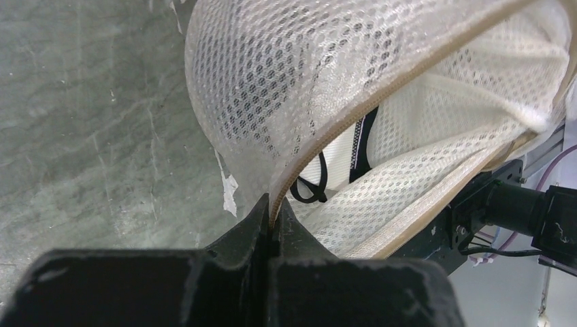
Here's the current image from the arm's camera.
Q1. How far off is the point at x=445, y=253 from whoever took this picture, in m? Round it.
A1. 0.40 m

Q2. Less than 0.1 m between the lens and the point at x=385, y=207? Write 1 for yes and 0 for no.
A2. 0

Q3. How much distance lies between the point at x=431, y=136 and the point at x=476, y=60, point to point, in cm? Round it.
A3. 5 cm

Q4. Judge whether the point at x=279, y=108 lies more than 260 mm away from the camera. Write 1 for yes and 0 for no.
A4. 0

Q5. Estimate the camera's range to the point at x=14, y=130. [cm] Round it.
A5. 15 cm

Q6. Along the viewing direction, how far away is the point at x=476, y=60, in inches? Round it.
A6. 7 in

